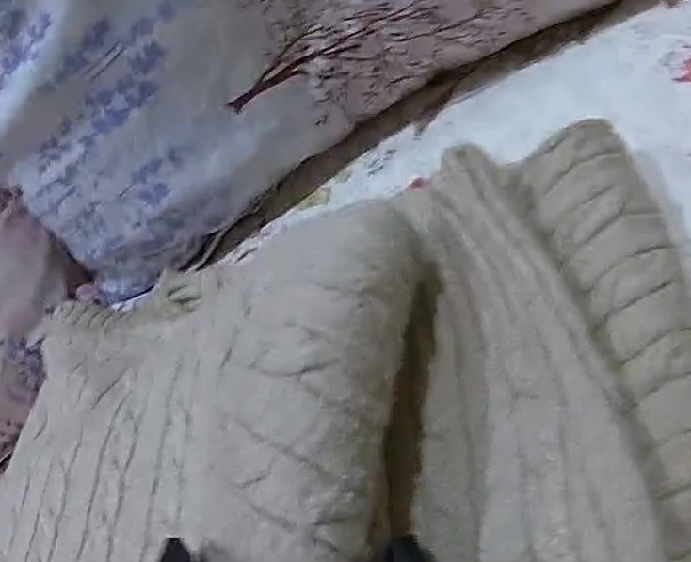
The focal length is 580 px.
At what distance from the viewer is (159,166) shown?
0.838 ft

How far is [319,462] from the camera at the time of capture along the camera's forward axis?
4.40 inches

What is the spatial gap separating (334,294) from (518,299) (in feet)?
0.145

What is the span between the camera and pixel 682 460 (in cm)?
9.5

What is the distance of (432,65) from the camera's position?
23.1 centimetres

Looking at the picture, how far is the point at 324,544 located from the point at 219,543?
26mm

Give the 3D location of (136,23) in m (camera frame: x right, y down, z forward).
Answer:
(-0.079, -0.109, 0.208)

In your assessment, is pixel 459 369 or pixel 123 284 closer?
pixel 459 369

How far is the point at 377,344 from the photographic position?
12.9 centimetres

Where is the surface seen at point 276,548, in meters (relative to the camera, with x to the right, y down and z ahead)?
(-0.013, 0.052, 0.104)

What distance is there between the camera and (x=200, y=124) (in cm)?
24.4

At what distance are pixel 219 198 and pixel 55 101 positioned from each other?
0.300 feet

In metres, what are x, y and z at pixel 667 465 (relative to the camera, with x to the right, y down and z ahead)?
(0.064, 0.032, 0.097)

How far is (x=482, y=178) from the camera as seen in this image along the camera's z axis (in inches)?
6.07

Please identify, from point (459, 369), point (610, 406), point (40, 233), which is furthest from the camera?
point (40, 233)

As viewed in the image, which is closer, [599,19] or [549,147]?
[549,147]

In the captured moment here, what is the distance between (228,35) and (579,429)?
0.630ft

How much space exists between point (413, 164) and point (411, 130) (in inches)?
0.95

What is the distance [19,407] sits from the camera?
0.316 m

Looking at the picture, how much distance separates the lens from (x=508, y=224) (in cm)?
14.6

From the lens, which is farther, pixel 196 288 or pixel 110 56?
pixel 196 288

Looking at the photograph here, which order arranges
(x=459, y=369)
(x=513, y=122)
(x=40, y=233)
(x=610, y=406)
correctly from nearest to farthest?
(x=610, y=406) → (x=459, y=369) → (x=513, y=122) → (x=40, y=233)
